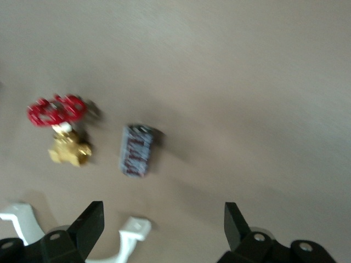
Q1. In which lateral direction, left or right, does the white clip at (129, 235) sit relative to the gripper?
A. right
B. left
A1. B

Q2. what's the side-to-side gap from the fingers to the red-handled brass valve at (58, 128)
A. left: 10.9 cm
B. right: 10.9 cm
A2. A

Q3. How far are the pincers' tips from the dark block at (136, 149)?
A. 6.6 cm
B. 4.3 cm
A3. A

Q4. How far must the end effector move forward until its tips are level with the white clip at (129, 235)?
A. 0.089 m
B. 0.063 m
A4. B

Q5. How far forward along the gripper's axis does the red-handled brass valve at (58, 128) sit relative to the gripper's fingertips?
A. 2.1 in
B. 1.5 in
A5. A

